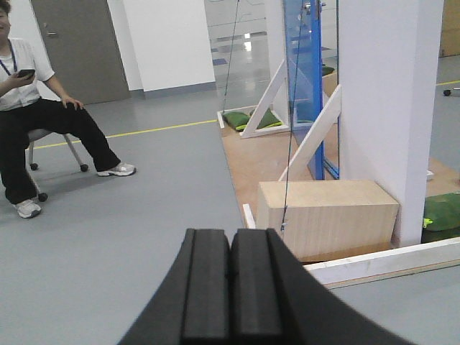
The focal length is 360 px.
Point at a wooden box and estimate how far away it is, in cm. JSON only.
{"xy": [327, 216], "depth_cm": 129.1}
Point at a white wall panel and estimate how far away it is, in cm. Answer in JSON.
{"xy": [388, 108], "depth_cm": 129.6}
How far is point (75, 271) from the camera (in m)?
1.615
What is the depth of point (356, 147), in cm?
162.7
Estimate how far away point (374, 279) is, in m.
1.313
